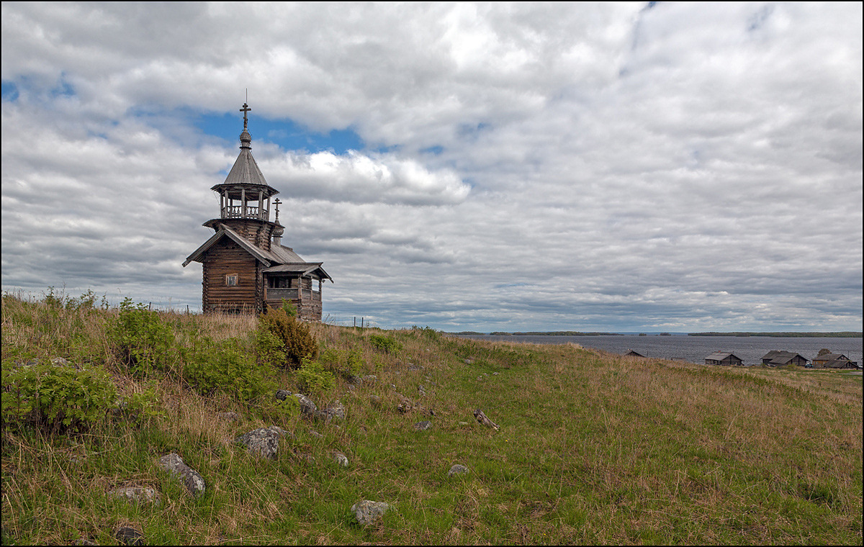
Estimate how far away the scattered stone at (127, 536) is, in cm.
423.4
